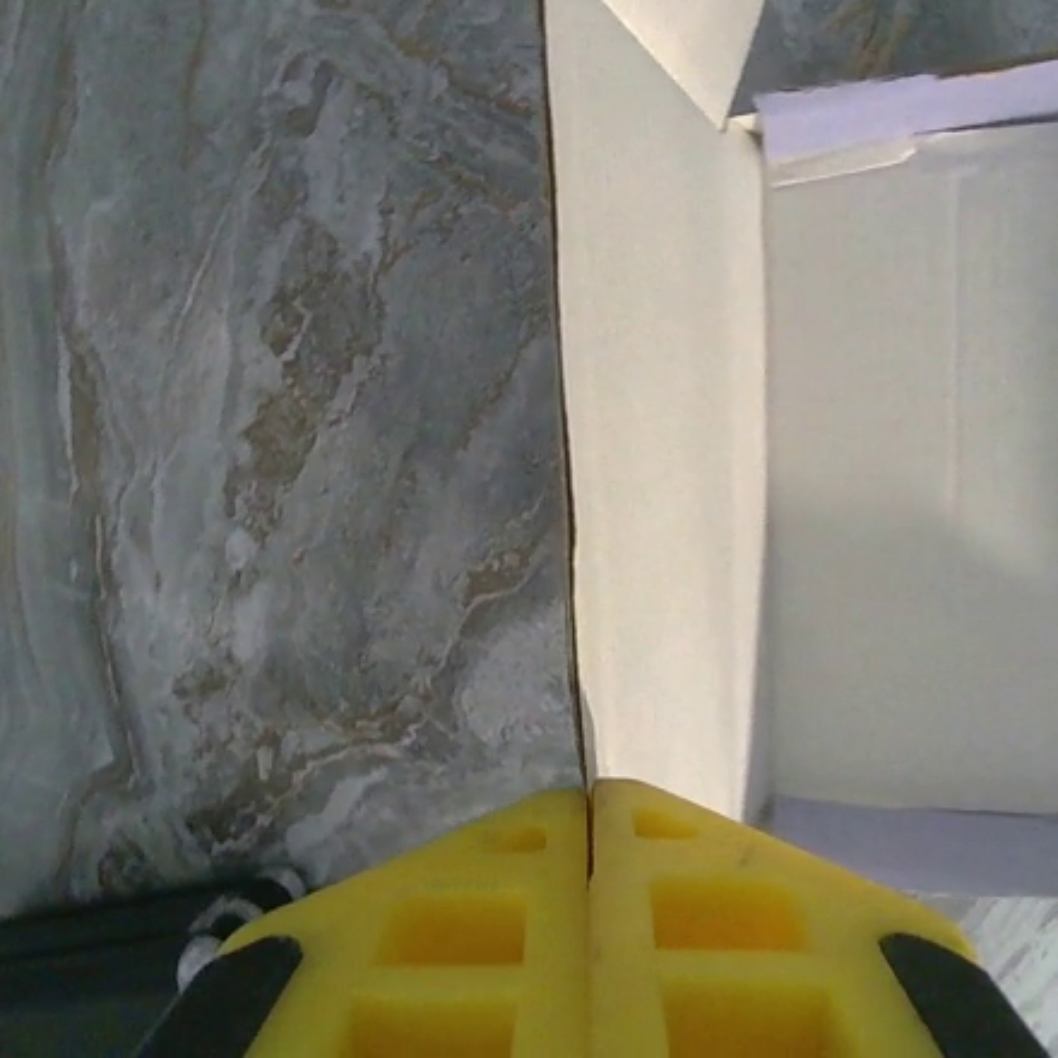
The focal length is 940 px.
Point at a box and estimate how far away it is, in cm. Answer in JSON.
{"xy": [953, 373], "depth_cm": 25.4}
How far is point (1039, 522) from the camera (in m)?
0.256
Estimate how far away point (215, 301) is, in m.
0.336
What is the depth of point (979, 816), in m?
0.272
